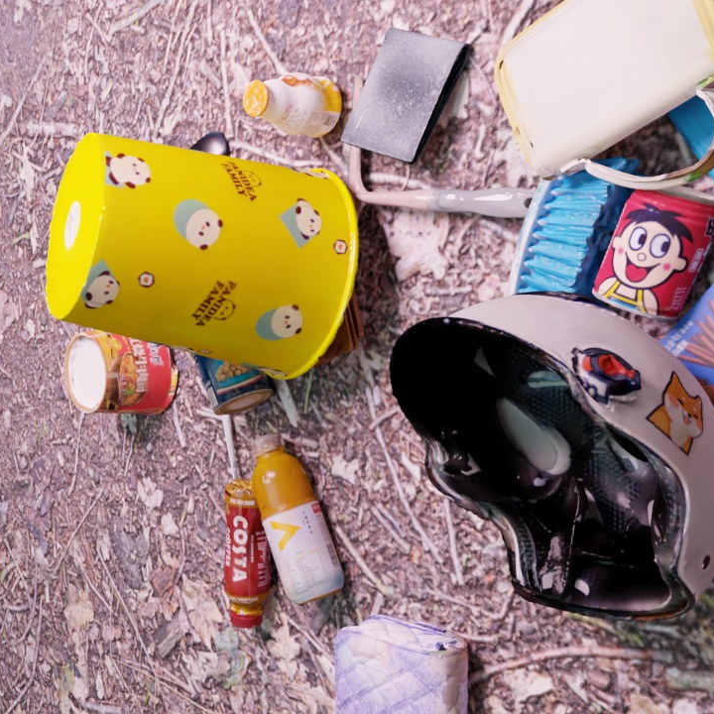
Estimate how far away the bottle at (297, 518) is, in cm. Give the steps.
Edge pixels: (264, 435), (318, 599)
Real size ≈ 19.4 cm
Size in pixels = sqrt((318 - 264)^2 + (599 - 435)^2) = 173 px
Focal length ≈ 910 px
Depth = focal length * real size / size in pixels = 910 * 19.4 / 173 = 102.0 cm
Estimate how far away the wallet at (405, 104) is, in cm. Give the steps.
Edge pixels: (431, 36), (378, 154)
Real size ≈ 12.4 cm
Size in pixels = sqrt((431 - 378)^2 + (154 - 36)^2) = 129 px
Depth = focal length * real size / size in pixels = 910 * 12.4 / 129 = 87.5 cm
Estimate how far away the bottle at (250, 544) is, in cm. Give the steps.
Edge pixels: (247, 481), (244, 628)
Real size ≈ 17.7 cm
Size in pixels = sqrt((247 - 244)^2 + (628 - 481)^2) = 147 px
Depth = focal length * real size / size in pixels = 910 * 17.7 / 147 = 109.6 cm
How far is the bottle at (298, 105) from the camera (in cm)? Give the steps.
Edge pixels: (242, 98), (342, 108)
Real size ≈ 10.3 cm
Size in pixels = sqrt((342 - 242)^2 + (108 - 98)^2) = 100 px
Depth = focal length * real size / size in pixels = 910 * 10.3 / 100 = 93.7 cm
